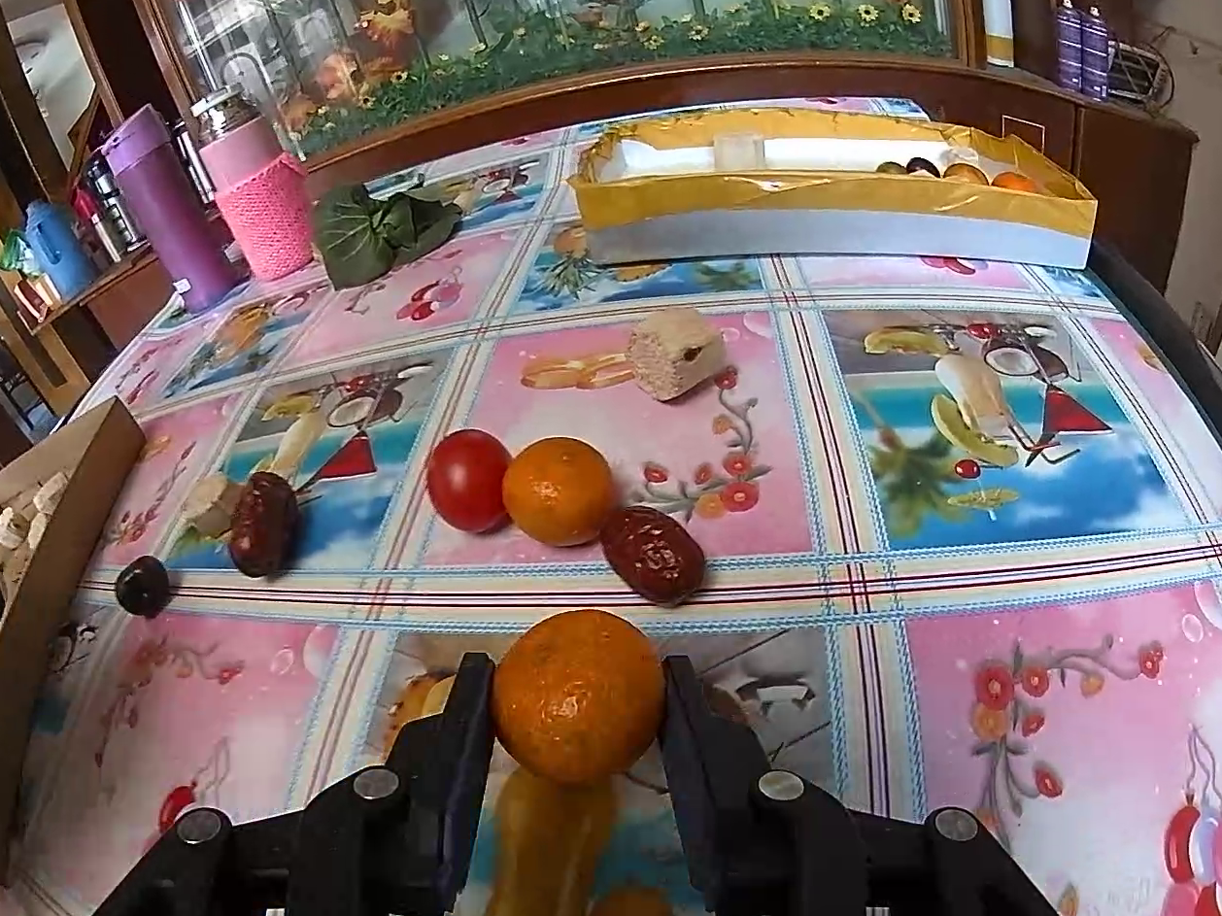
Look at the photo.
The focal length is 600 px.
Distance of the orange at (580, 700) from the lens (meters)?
0.107
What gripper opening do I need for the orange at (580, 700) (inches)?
1.4
